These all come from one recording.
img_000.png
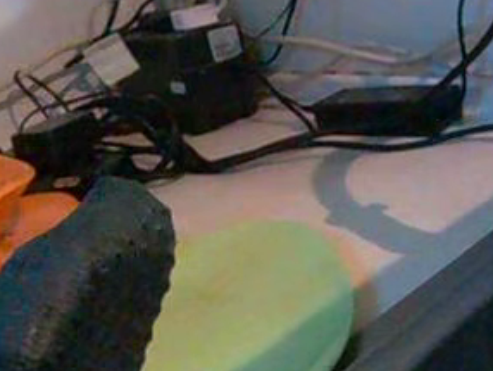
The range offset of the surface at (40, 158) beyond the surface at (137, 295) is 0.519 meters.
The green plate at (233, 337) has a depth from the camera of 0.348 meters.
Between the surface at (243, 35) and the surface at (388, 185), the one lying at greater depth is the surface at (243, 35).
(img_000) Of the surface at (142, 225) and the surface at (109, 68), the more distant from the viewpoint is the surface at (109, 68).
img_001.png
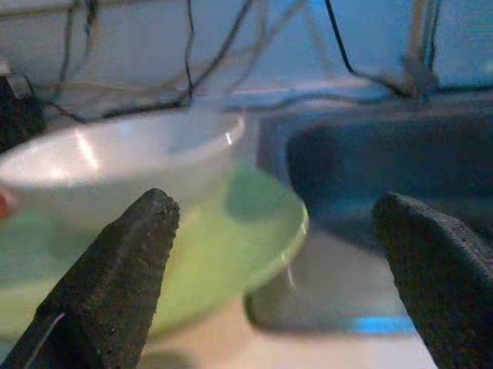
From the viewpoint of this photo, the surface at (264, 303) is 0.173 meters away.
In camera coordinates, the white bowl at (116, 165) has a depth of 0.260 meters.
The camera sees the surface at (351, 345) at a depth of 0.147 meters.
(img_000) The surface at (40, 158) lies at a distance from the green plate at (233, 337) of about 0.323 meters.
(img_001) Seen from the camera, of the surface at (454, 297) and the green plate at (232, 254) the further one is the green plate at (232, 254).
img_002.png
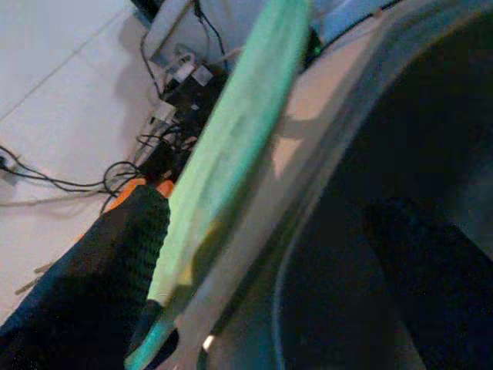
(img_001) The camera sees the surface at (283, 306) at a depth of 0.170 meters.
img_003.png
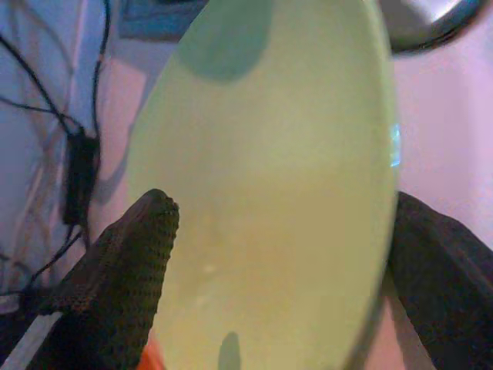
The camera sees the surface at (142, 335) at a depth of 0.076 meters.
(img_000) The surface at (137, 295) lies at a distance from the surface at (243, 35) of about 0.732 meters.
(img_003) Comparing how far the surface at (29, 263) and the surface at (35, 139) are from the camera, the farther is the surface at (29, 263).
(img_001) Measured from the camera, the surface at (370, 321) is 0.157 meters away.
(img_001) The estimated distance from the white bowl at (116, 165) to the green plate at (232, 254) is 0.134 meters.
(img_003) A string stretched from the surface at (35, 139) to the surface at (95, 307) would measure 0.461 meters.
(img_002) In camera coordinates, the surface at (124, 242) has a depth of 0.069 meters.
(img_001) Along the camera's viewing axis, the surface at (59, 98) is 0.587 meters out.
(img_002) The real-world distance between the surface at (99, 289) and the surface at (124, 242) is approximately 0.011 meters.
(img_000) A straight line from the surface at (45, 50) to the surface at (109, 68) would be 0.153 meters long.
